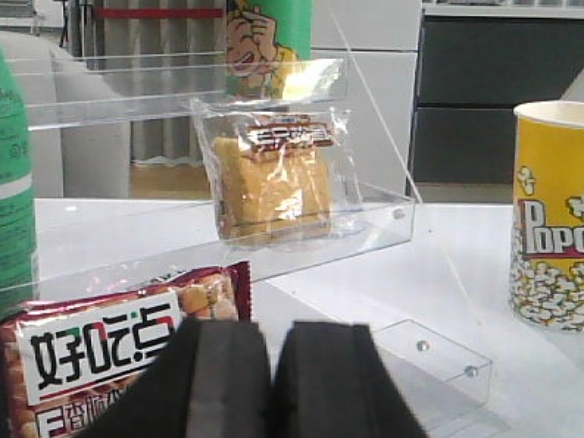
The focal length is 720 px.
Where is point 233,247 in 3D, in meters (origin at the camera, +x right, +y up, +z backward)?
(-0.036, -0.018, -0.442)

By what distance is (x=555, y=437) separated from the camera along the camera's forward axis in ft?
1.55

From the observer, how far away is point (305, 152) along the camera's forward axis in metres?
0.48

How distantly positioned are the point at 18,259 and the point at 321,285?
14.81 inches

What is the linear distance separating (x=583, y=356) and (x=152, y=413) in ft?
1.82

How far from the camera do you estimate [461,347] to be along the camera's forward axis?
0.58 meters

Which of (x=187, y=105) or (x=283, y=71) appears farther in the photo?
(x=283, y=71)

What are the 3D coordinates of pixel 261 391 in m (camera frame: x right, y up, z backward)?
(-0.004, -0.023, -0.096)

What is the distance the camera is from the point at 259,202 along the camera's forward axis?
18.00 inches

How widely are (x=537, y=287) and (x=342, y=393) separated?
559 mm

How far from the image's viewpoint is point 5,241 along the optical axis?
0.35m

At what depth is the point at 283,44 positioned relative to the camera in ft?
1.68

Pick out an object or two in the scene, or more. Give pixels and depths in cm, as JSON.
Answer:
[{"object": "popcorn cup", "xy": [570, 213], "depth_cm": 57.6}, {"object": "red-brown snack packet", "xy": [100, 359], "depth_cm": 34.0}, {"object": "bread", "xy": [272, 175], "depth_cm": 46.5}]

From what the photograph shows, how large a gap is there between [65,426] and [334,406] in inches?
10.75

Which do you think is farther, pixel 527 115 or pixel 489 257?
pixel 489 257

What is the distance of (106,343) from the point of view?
343 millimetres

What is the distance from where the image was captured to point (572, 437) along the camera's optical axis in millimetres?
472

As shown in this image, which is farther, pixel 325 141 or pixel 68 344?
pixel 325 141
